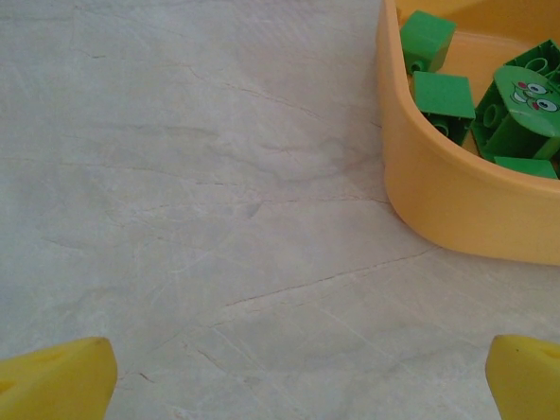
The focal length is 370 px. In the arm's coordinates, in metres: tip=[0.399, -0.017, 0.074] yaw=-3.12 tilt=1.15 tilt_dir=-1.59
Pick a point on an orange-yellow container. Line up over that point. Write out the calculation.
Orange-yellow container: pixel (471, 205)
Spot straight below the gripper: (286, 409)
Gap right in the image: about 0.068 m
Gap up in the image: about 0.062 m
Image right, in the arm's axes = (cos(yaw), sin(yaw)) = (cos(-3.12), sin(-3.12)) = (-1.000, -0.022)
Image up, in the arm's axes = (-sin(yaw), cos(yaw)) = (0.022, -1.000)
Move = gap right * image right + gap up * image up = 0.068 * (-1.000, -0.022) + 0.062 * (0.022, -1.000) = (-0.067, -0.063) m
Target = tip + move = (0.399, -0.017) + (-0.067, -0.063) = (0.332, -0.080) m
Length of the move = sqrt((-0.067)^2 + (-0.063)^2) = 0.092 m
Lined up already (within 0.02 m)? 0.092 >= 0.02, so no
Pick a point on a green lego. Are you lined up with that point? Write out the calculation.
Green lego: pixel (426, 35)
Spot straight below the gripper: (286, 409)
Gap right in the image: about 0.091 m
Gap up in the image: about 0.222 m
Image right, in the arm's axes = (cos(yaw), sin(yaw)) = (cos(-3.12), sin(-3.12)) = (-1.000, -0.022)
Image up, in the arm's axes = (-sin(yaw), cos(yaw)) = (0.022, -1.000)
Move = gap right * image right + gap up * image up = 0.091 * (-1.000, -0.022) + 0.222 * (0.022, -1.000) = (-0.086, -0.224) m
Target = tip + move = (0.399, -0.017) + (-0.086, -0.224) = (0.313, -0.241) m
Length of the move = sqrt((-0.086)^2 + (-0.224)^2) = 0.240 m
Lined up (within 0.02 m)? 0.240 >= 0.02, so no
